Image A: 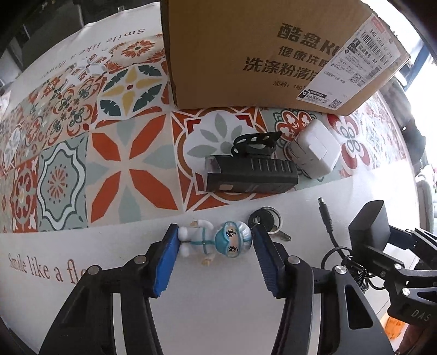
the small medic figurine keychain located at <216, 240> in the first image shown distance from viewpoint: 10.4 centimeters
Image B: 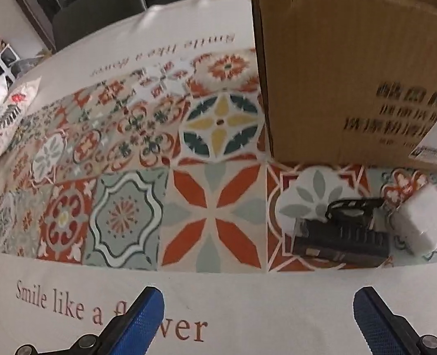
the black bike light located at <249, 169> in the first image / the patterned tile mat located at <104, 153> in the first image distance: 13.3 centimeters
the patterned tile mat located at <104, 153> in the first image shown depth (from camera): 13.2 centimeters
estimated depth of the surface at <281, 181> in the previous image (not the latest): 11.6 centimeters
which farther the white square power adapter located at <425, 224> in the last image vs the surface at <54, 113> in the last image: The surface at <54, 113> in the last image
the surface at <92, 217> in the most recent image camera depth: 24.8 centimeters
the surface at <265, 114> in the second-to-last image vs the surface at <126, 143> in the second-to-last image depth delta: 2.3 centimeters
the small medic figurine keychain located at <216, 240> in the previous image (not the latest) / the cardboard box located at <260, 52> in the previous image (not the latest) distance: 13.2 centimeters
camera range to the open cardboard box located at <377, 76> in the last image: 11.7 centimeters
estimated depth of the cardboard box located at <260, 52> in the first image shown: 8.6 centimeters
